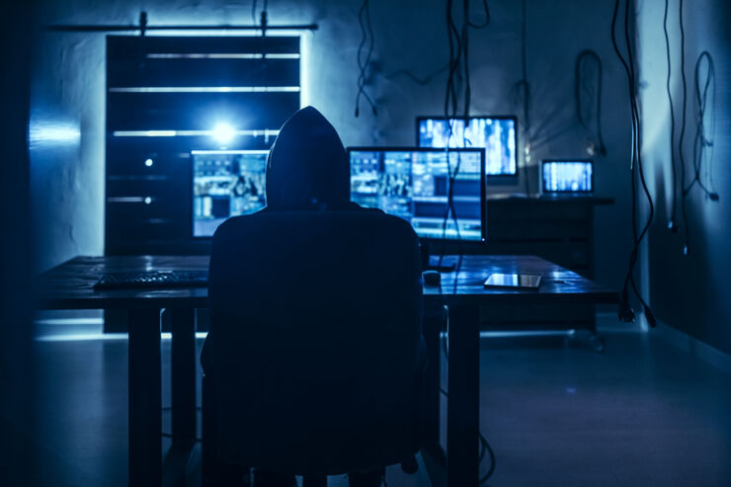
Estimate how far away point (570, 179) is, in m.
4.23
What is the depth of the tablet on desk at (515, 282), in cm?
164.6
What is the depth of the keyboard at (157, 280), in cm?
164.4
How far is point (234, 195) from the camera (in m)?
2.21
